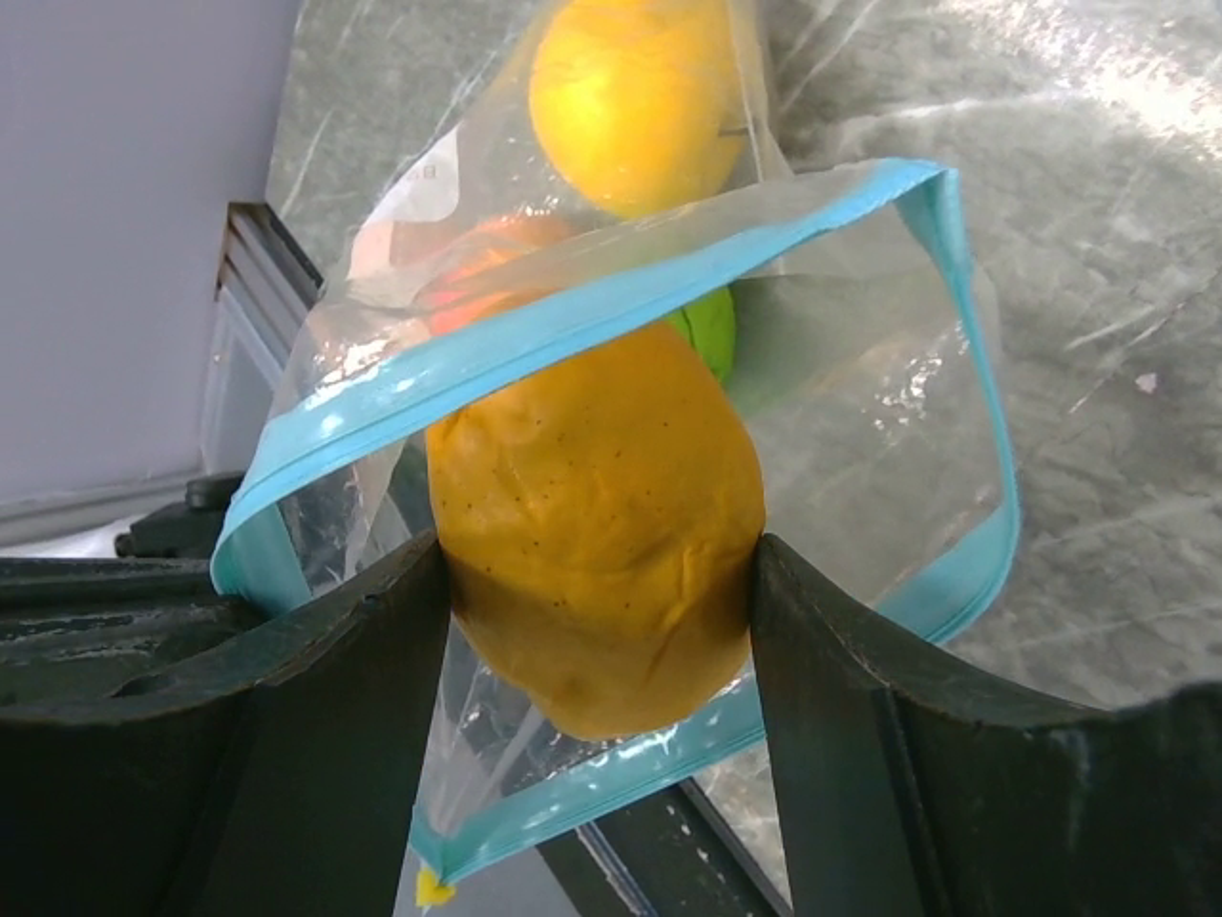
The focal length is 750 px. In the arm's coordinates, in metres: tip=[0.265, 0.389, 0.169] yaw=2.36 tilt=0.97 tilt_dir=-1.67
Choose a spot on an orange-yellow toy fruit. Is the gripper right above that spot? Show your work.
Orange-yellow toy fruit: pixel (596, 537)
Spot straight below the gripper: (599, 547)
Error right in the image ≈ 0.018 m
Error up in the image ≈ 0.010 m
Image right, in the arm's axes = (cos(yaw), sin(yaw)) = (cos(2.36), sin(2.36)) = (-0.710, 0.704)
Image up, in the arm's axes = (-sin(yaw), cos(yaw)) = (-0.704, -0.710)
Move = error right * image right + error up * image up = 0.018 * (-0.710, 0.704) + 0.010 * (-0.704, -0.710) = (-0.020, 0.006) m
New position = tip + move = (0.265, 0.389) + (-0.020, 0.006) = (0.245, 0.395) m
Length of the move = sqrt((-0.020)^2 + 0.006^2) = 0.021 m
Lined up (within 0.02 m)? 0.021 >= 0.02, so no
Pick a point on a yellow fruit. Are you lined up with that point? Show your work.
Yellow fruit: pixel (631, 98)
Spot straight below the gripper: (599, 547)
Error right in the image ≈ -0.074 m (as if seen from straight overhead; perspective puts the point's pixel right of the landing spot)
Error up in the image ≈ 0.114 m
Image right, in the arm's axes = (cos(yaw), sin(yaw)) = (cos(2.36), sin(2.36)) = (-0.710, 0.704)
Image up, in the arm's axes = (-sin(yaw), cos(yaw)) = (-0.704, -0.710)
Move = error right * image right + error up * image up = -0.074 * (-0.710, 0.704) + 0.114 * (-0.704, -0.710) = (-0.028, -0.133) m
New position = tip + move = (0.265, 0.389) + (-0.028, -0.133) = (0.237, 0.256) m
Length of the move = sqrt((-0.028)^2 + (-0.133)^2) = 0.136 m
Lined up (within 0.02 m)? 0.136 >= 0.02, so no
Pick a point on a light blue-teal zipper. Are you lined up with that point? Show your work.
Light blue-teal zipper: pixel (575, 316)
Spot straight below the gripper: (599, 547)
Error right in the image ≈ 0.020 m (as if seen from straight overhead; perspective puts the point's pixel left of the landing spot)
Error up in the image ≈ 0.045 m
Image right, in the arm's axes = (cos(yaw), sin(yaw)) = (cos(2.36), sin(2.36)) = (-0.710, 0.704)
Image up, in the arm's axes = (-sin(yaw), cos(yaw)) = (-0.704, -0.710)
Move = error right * image right + error up * image up = 0.020 * (-0.710, 0.704) + 0.045 * (-0.704, -0.710) = (-0.046, -0.018) m
New position = tip + move = (0.265, 0.389) + (-0.046, -0.018) = (0.219, 0.371) m
Length of the move = sqrt((-0.046)^2 + (-0.018)^2) = 0.049 m
Lined up (within 0.02 m)? 0.049 >= 0.02, so no
